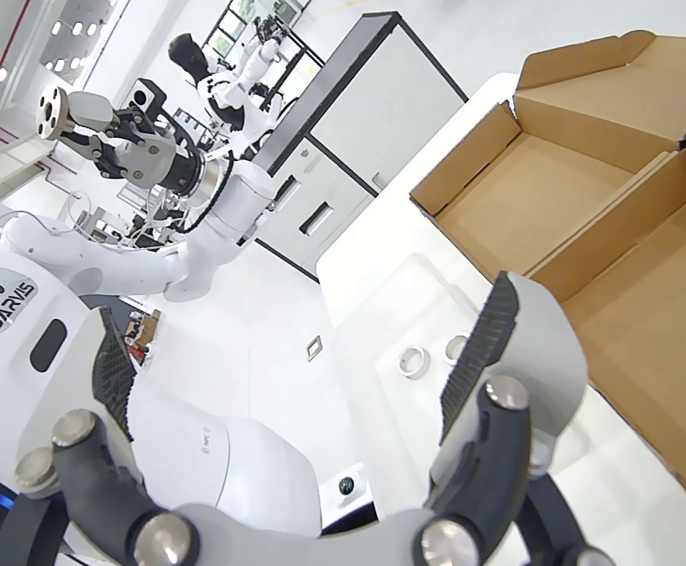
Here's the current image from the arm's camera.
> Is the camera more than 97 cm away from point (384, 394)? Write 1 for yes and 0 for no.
0
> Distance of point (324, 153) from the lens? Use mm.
1015
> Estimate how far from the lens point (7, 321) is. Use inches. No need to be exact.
12
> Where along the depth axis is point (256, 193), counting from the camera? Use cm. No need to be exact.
53
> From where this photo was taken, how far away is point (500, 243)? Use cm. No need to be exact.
57
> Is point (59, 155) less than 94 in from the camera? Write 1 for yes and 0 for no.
0
